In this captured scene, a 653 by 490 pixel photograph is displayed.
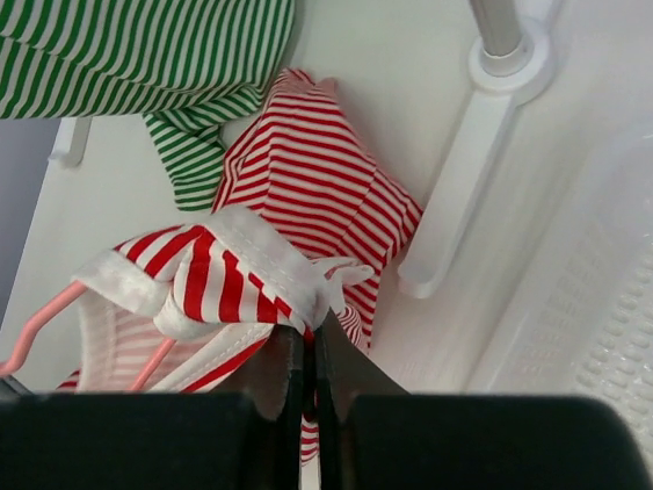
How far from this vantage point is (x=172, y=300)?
12.0 cm

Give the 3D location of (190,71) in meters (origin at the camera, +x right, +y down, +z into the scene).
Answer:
(-0.112, -0.144, 0.375)

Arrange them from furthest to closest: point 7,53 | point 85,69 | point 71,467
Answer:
point 85,69 > point 7,53 > point 71,467

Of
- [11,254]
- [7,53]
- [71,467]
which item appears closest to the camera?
[71,467]

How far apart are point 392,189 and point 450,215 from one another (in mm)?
47

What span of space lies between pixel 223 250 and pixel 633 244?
29.1 centimetres

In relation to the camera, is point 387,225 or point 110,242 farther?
point 110,242

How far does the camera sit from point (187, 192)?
0.46m

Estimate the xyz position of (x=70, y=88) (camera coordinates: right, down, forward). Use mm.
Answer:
(-196, -119, 341)

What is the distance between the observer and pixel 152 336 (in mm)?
162

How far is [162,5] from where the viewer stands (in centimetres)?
34.4

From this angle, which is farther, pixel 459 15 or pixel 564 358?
pixel 459 15

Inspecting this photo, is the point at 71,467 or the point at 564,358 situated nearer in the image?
the point at 71,467

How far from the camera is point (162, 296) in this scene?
12.1cm

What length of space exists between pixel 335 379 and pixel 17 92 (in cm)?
35.3

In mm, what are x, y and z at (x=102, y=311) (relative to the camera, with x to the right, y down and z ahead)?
(-78, 23, 155)

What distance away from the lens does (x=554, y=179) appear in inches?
12.86

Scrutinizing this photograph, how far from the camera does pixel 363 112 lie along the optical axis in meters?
0.40

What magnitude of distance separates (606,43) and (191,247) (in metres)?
0.34

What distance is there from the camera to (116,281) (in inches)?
4.86

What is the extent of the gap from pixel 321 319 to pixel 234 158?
1.016 ft

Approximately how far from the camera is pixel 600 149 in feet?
1.04

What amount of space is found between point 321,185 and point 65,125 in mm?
436
